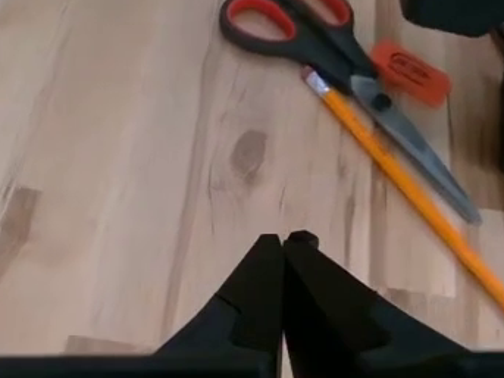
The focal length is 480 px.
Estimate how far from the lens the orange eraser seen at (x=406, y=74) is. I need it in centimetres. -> 26.9
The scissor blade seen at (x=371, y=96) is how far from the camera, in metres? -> 0.263
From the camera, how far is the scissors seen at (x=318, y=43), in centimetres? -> 27.2
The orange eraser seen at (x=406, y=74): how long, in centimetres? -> 4.9
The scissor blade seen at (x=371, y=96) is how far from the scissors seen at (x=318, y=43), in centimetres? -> 4.3
